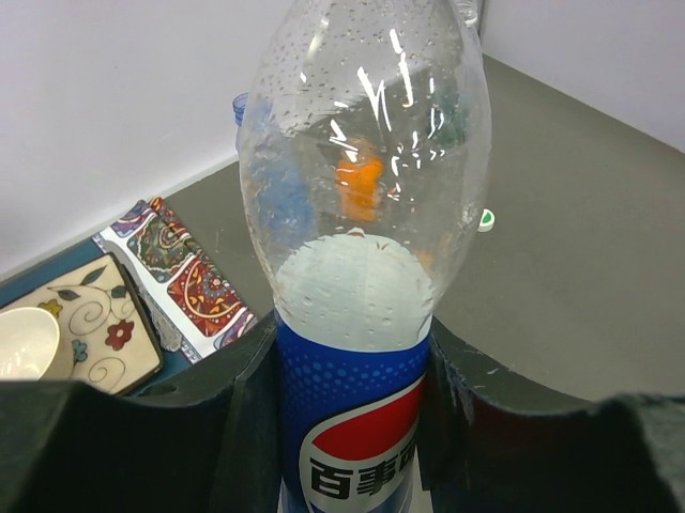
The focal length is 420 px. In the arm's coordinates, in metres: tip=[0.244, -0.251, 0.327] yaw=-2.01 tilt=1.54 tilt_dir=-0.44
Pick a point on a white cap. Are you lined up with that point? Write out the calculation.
White cap: at (490, 223)
Where the gripper would land if lowered vertically: (381, 481)
Offset right in the picture ≈ 0.157 m
Offset up in the picture ≈ 0.300 m
Picture right, in the arm's axes = (cos(yaw), sin(yaw)) = (cos(-2.01), sin(-2.01)) = (-0.425, -0.905)
Picture up, in the arm's axes = (-sin(yaw), cos(yaw)) = (0.905, -0.425)
Move = offset right × picture right + offset up × picture up = 0.157 × (-0.425, -0.905) + 0.300 × (0.905, -0.425) = (0.205, -0.270) m
New position = tip + move = (0.244, -0.251) + (0.205, -0.270) = (0.449, -0.521) m
Length of the move = √(0.205² + (-0.270)²) = 0.339 m
Lined up (within 0.02 m)? 0.339 ≥ 0.02, so no
